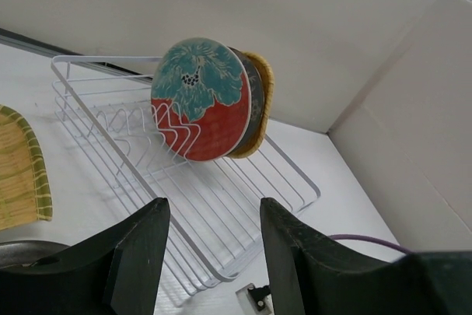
- can you tell me if the dark grey plate at (13, 253) is down or up from the yellow ribbed plate at (13, 197) in the picture?
- Down
- In the frame, are the gripper jaws left or right of the yellow ribbed plate at (13, 197)?
- Right
- In terms of horizontal position, is the dark grey plate at (13, 253) to the right of the gripper? Yes or no?
- No
